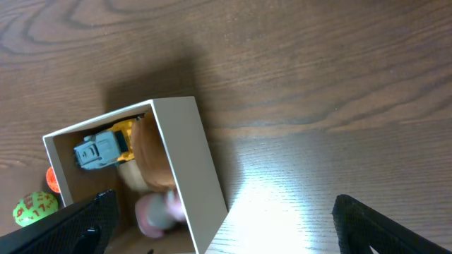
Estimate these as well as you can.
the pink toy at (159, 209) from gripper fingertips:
26.7cm
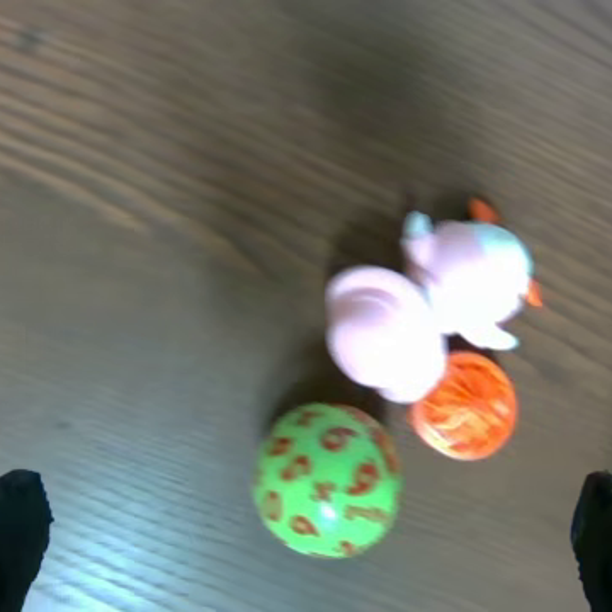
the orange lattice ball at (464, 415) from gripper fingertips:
19.2cm
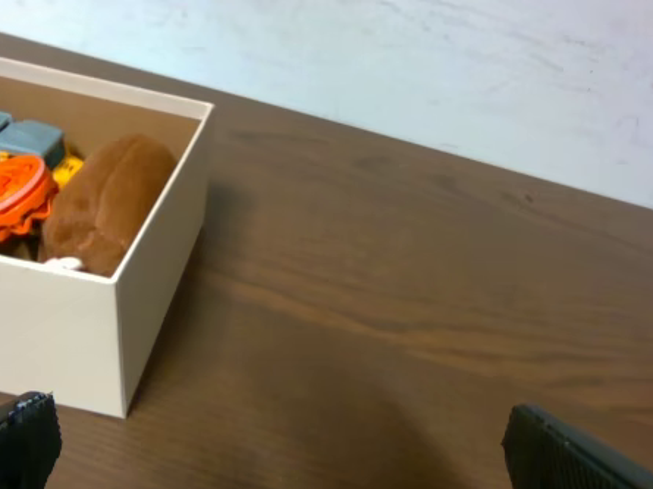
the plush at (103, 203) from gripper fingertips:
21.0cm
